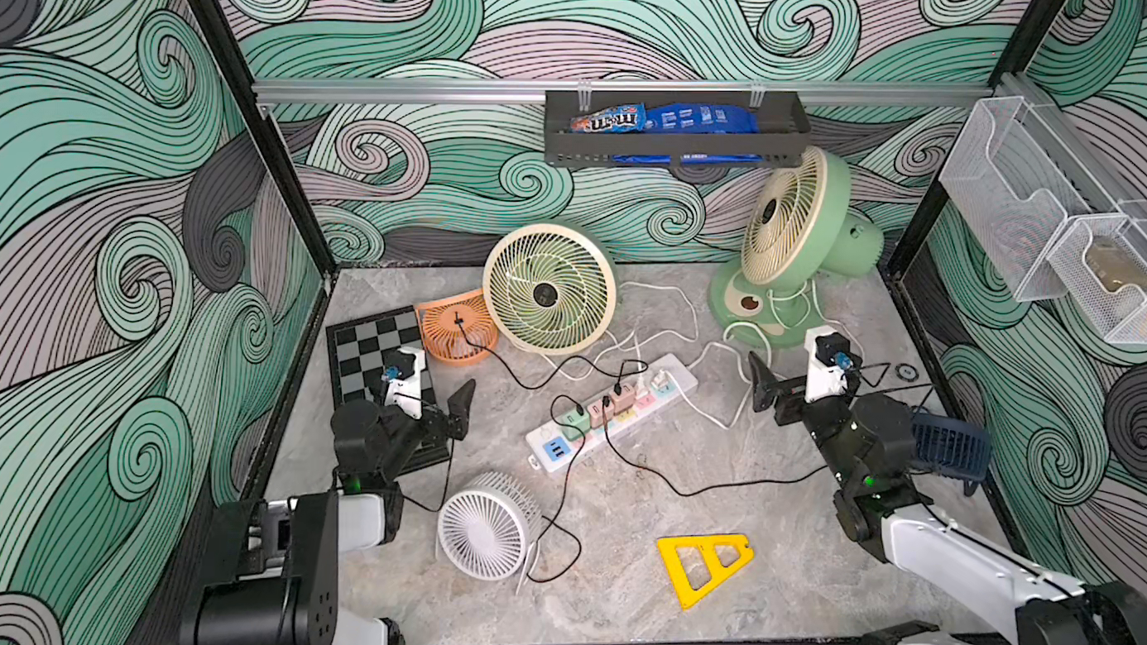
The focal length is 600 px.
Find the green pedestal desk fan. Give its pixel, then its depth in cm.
(799, 223), 88.5 cm
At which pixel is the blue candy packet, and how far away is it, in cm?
(676, 117), 93.4 cm
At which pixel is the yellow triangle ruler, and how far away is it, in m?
(718, 574), 0.835 m
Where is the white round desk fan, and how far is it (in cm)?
(486, 532), 78.7 cm
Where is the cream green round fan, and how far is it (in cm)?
(550, 289), 100.3 cm
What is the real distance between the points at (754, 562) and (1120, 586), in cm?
45.6
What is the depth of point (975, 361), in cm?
104.6
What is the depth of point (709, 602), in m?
0.821
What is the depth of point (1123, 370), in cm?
76.2
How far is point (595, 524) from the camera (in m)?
0.891
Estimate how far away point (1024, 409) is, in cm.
93.3
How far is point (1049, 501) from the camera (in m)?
0.882
